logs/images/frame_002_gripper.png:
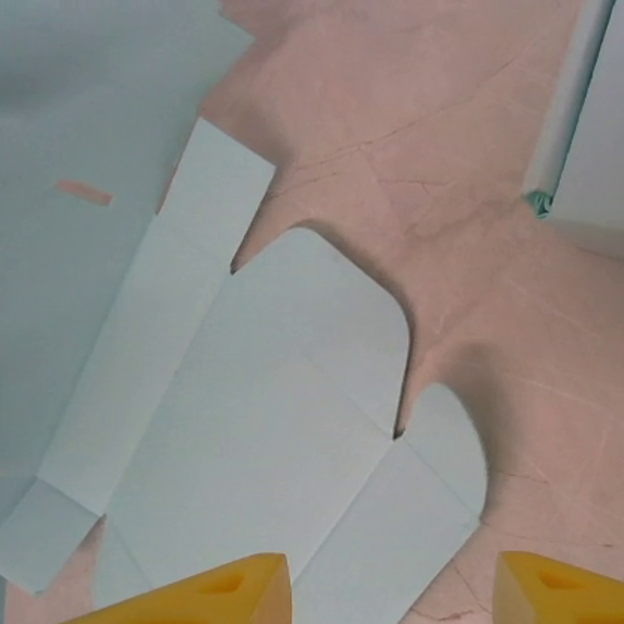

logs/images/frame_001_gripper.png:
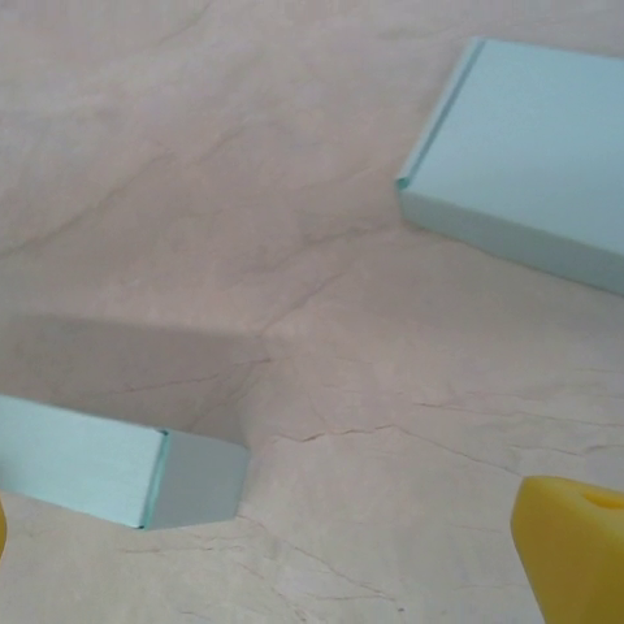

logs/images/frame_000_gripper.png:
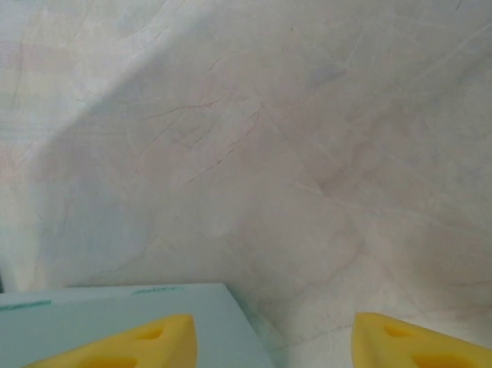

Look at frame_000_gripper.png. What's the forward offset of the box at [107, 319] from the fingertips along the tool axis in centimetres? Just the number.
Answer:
2.0
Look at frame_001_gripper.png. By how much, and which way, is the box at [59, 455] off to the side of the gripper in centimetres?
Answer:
8.5 left
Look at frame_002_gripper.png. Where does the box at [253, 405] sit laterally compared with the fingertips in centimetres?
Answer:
5.3 left
